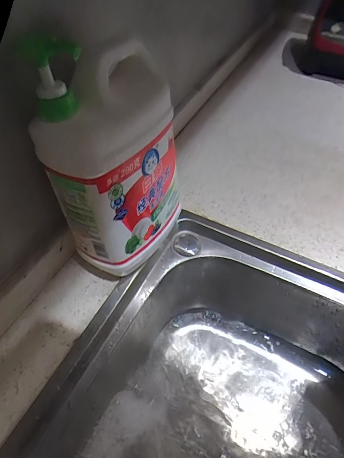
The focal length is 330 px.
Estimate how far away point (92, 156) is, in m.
0.314
